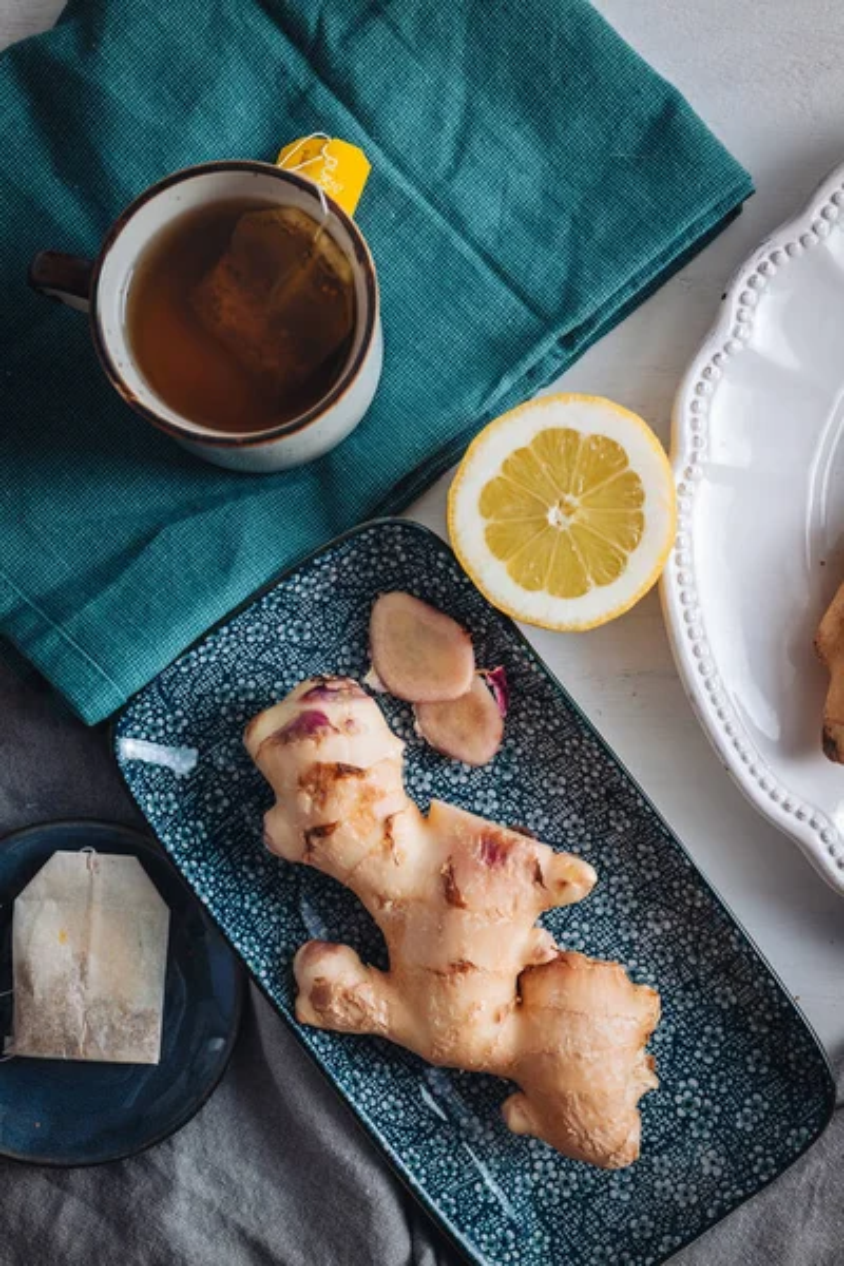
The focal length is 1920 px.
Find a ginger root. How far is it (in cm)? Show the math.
Position in the image: (452, 931)
Opposite edges: (266, 712), (638, 1151)
Size in the image = √((638 - 266)² + (1151 - 712)²) = 575 px
Physical size ≈ 16.5 cm
Distance = focal length × physical size / size in the image = 1920 × 16.5 / 575 = 55.1 cm
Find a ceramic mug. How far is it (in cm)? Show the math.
Position in the image: (119, 275)
Opposite edges: (110, 228), (359, 418)
Size in the image = √((359 - 110)² + (418 - 228)²) = 313 px
Physical size ≈ 8.7 cm
Distance = focal length × physical size / size in the image = 1920 × 8.7 / 313 = 53.4 cm
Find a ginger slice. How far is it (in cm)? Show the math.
Position in the image: (418, 650)
Opposite edges: (376, 602), (461, 695)
Size in the image = √((461 - 376)² + (695 - 602)²) = 126 px
Physical size ≈ 3.7 cm
Distance = focal length × physical size / size in the image = 1920 × 3.7 / 126 = 56.4 cm
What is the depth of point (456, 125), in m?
0.571
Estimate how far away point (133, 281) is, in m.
0.540
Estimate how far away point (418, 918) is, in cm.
54.9
